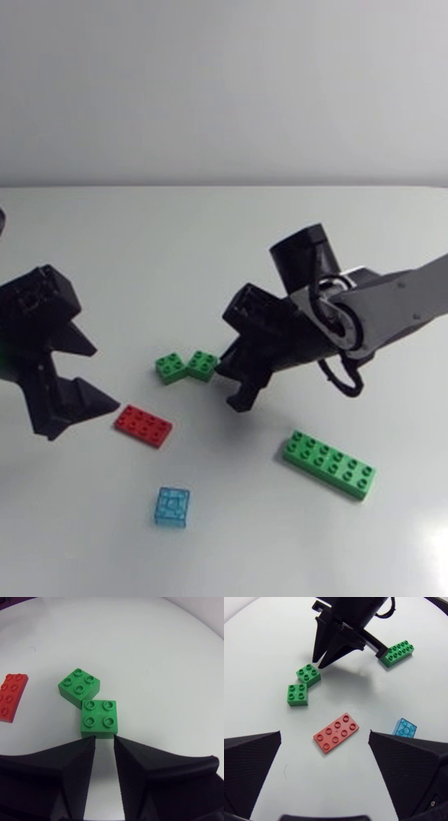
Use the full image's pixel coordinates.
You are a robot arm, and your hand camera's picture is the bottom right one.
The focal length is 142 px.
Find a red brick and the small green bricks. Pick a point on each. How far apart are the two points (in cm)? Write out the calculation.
Red brick: pixel (335, 732), depth ~ 20.0 cm
Small green bricks: pixel (302, 687), depth ~ 22.4 cm
Difference in the image plane ~ 8.4 cm
Depth difference = 22.4 - 20.0 = 2.4 cm
Total distance = sqrt(difference in the image plane**2 + depth difference**2) = sqrt(8.4**2 + 2.4**2) = 8.7 cm
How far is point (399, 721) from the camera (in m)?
0.20
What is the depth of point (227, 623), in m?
0.42
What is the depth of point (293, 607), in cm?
40.4
